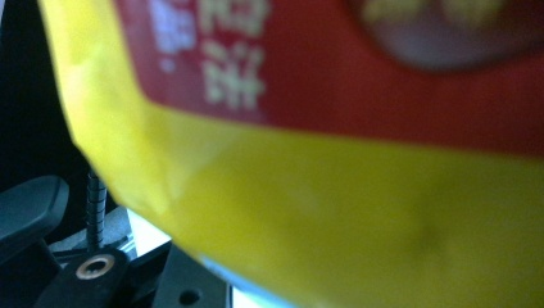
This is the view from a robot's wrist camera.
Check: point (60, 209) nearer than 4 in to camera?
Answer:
nope
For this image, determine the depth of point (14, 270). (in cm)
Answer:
22.7 cm
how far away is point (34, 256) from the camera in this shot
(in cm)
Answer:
23.3 cm
